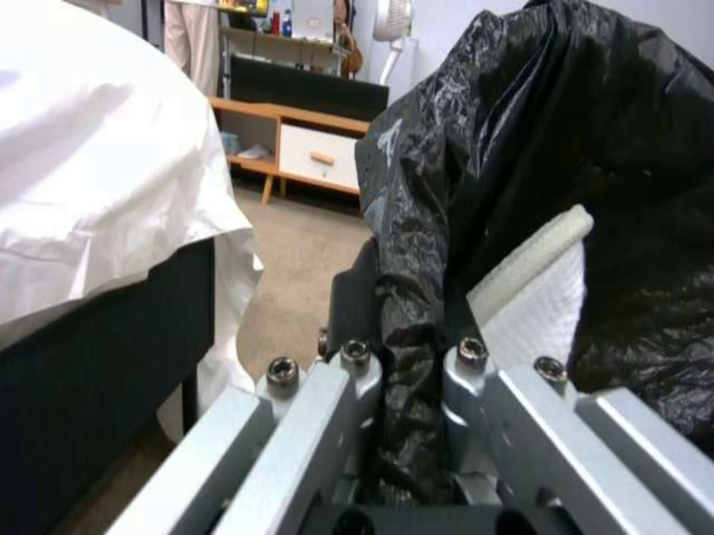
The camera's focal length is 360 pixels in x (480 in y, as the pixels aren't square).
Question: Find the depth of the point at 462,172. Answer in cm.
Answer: 12.6 cm

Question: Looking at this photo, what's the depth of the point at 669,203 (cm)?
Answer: 17.8 cm

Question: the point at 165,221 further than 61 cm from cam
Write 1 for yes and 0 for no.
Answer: 0

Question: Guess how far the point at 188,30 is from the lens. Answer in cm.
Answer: 241.5 cm

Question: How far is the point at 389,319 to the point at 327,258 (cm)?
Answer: 142.4 cm

